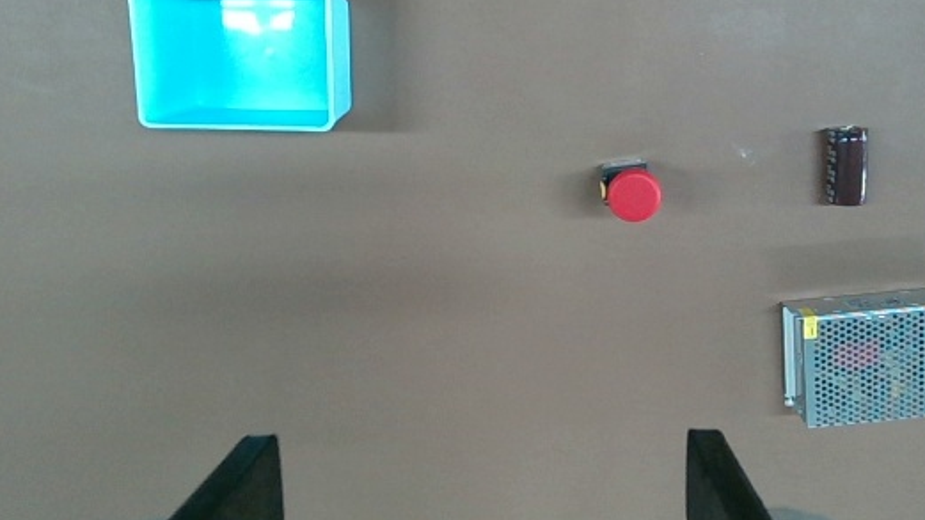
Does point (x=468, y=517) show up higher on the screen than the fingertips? No.
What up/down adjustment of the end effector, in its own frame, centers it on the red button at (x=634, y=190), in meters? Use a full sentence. The TCP, moving up or down in the gripper's frame to center on the red button at (x=634, y=190), needs to go 0.031 m up.
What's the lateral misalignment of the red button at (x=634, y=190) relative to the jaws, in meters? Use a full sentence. The lateral offset of the red button at (x=634, y=190) from the gripper fingertips is 0.085 m to the right.
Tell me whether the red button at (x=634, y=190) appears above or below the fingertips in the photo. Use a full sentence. In the photo, the red button at (x=634, y=190) is above the fingertips.
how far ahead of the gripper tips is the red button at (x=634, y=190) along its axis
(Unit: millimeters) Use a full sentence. The red button at (x=634, y=190) lies ahead of the gripper tips, along the gripper axis, by 339 mm.
